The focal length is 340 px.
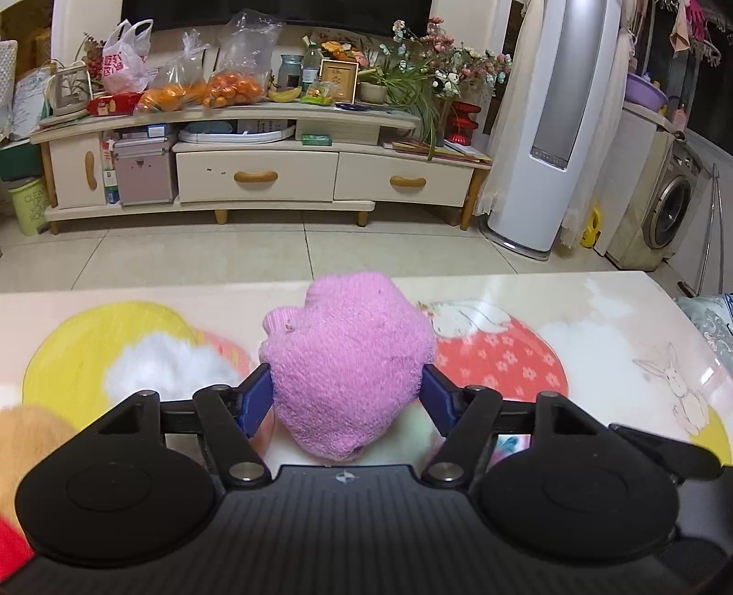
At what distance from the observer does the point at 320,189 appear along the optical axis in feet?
2.985

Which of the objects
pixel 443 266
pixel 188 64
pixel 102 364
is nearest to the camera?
pixel 102 364

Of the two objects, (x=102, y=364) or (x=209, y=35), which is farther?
(x=209, y=35)

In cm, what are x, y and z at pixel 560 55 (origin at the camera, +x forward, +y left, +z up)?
(69.2, -62.8, 69.7)

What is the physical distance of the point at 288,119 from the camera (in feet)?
2.573

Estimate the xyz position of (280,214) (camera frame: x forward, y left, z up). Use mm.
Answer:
(1045, 226, 231)

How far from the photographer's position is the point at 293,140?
2.802ft

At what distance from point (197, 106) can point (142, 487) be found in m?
0.909

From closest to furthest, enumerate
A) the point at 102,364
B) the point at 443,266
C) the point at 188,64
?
1. the point at 102,364
2. the point at 188,64
3. the point at 443,266

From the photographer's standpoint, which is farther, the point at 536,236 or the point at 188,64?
the point at 536,236

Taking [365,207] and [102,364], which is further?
[365,207]

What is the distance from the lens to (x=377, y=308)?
13.6 centimetres

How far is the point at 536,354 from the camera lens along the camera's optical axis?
0.637 feet

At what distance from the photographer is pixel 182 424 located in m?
0.084

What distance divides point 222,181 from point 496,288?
31.04 inches

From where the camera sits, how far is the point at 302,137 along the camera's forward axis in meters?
0.841

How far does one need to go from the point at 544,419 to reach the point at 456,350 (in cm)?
11.7

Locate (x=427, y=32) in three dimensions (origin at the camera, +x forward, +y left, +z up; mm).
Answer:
(865, -250, 841)

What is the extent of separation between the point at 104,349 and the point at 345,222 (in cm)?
94.9

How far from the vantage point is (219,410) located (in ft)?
0.272

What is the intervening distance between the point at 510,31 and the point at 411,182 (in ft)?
2.484

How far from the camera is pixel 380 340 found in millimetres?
127

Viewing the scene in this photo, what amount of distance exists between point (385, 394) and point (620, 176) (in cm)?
147.3
